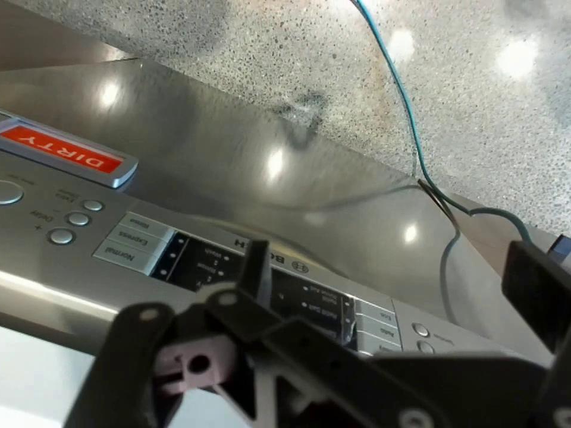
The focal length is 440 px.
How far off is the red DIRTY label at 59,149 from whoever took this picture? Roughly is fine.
31 centimetres.
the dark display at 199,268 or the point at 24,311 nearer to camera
The point at 24,311.
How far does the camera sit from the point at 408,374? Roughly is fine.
9 centimetres.
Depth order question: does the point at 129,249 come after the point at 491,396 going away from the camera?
Yep.
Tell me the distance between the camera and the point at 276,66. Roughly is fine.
91 centimetres.
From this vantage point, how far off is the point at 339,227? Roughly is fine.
46 centimetres.
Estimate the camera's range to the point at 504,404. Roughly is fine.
8 centimetres.
